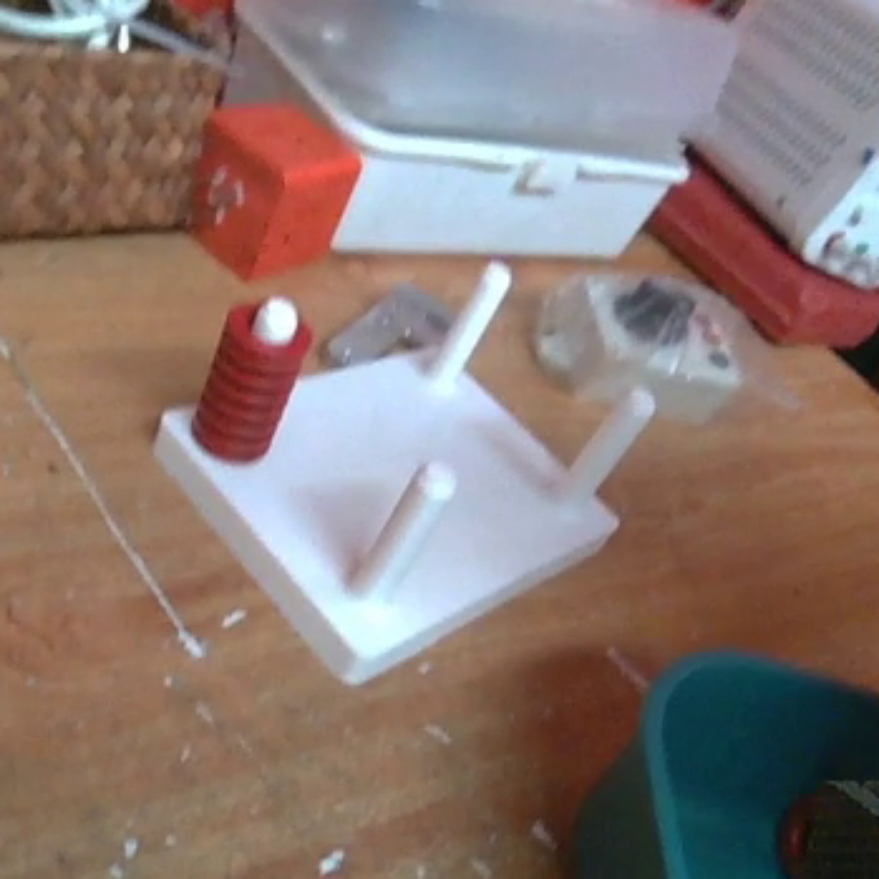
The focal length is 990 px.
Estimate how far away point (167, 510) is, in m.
0.346
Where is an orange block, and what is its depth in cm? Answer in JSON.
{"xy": [275, 175], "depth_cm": 43.3}
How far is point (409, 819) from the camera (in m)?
0.292
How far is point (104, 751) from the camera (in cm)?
27.3
